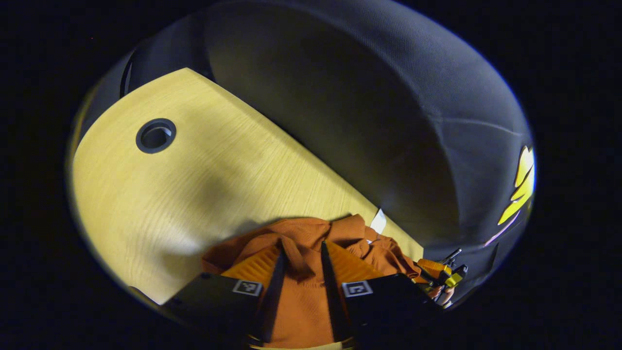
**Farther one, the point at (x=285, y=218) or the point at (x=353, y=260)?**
The point at (x=285, y=218) is further.

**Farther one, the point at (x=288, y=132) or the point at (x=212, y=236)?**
The point at (x=288, y=132) is further.

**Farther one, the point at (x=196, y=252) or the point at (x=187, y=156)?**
The point at (x=187, y=156) is further.

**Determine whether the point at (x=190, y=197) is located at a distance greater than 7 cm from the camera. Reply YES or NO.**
YES

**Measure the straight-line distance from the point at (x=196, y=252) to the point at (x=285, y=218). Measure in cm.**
About 10.6 cm, straight-line.

